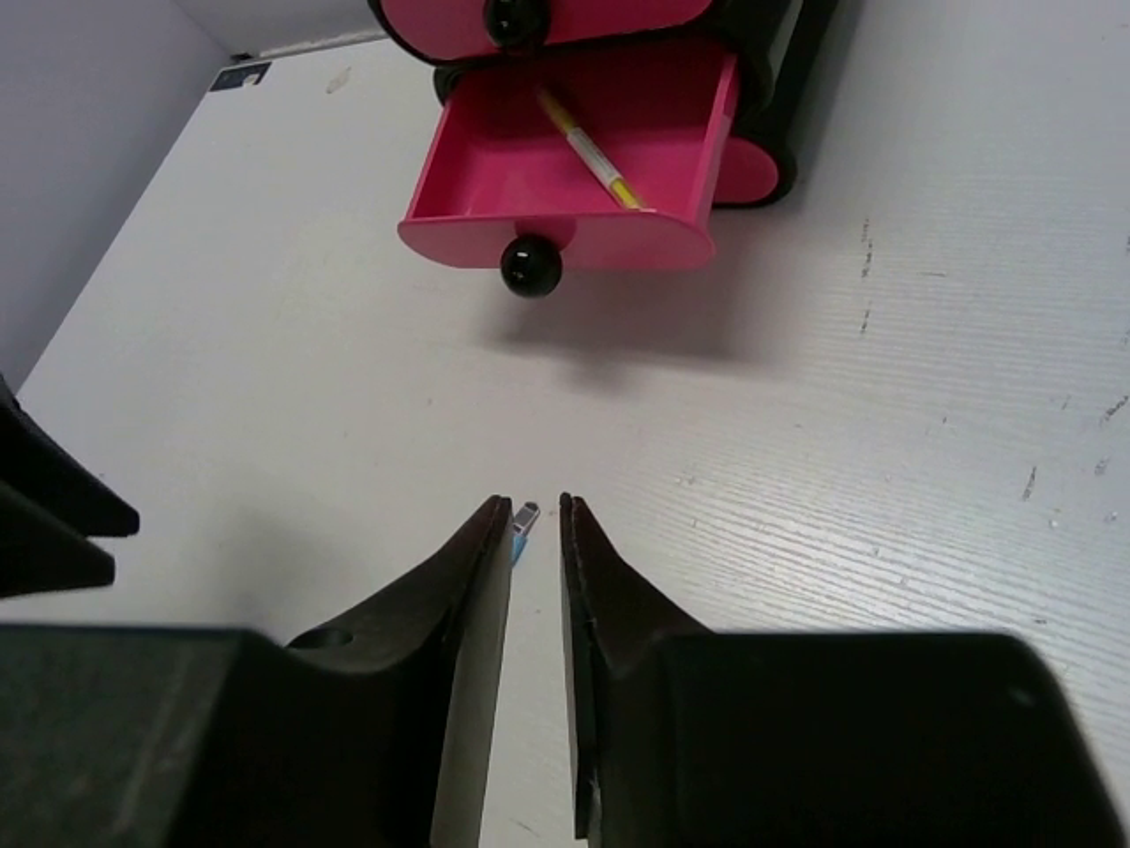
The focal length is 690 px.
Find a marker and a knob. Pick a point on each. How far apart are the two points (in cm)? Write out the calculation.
Marker: at (578, 140), depth ≈ 36.7 cm
Knob: at (532, 257), depth ≈ 33.0 cm
Gap across the image ≈ 7.5 cm
Depth gap = 36.7 - 33.0 = 3.7 cm
Total distance = √(gap across the image² + depth gap²) = √(7.5² + 3.7²) = 8.4 cm
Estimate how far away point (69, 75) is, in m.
0.767
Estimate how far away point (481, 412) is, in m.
0.427
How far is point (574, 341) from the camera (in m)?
0.417
